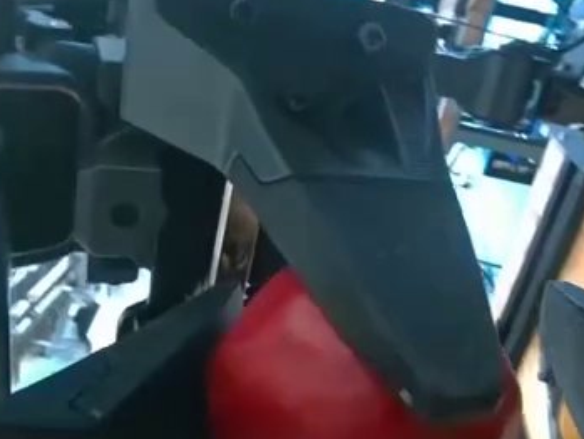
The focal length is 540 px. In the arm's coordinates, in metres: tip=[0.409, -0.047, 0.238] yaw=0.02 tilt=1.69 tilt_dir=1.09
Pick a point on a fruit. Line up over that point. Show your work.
Fruit: at (315, 424)
Where the gripper would land: right of the picture
Offset right in the picture ≈ -0.018 m
Offset up in the picture ≈ -0.041 m
Picture right, in the arm's axes = (cos(yaw), sin(yaw)) = (cos(0.02), sin(0.02)) = (1.000, 0.020)
Picture up, in the arm's axes = (-sin(yaw), cos(yaw)) = (-0.020, 1.000)
Move = offset right × picture right + offset up × picture up = -0.018 × (1.000, 0.020) + (-0.041) × (-0.020, 1.000) = (-0.017, -0.041) m
Goal = tip + move = (0.409, -0.047) + (-0.017, -0.041) = (0.392, -0.088) m
Length of the move = √((-0.017)² + (-0.041)²) = 0.044 m
Lined up before the move (within 0.02 m)? 0.044 ≥ 0.02, so no
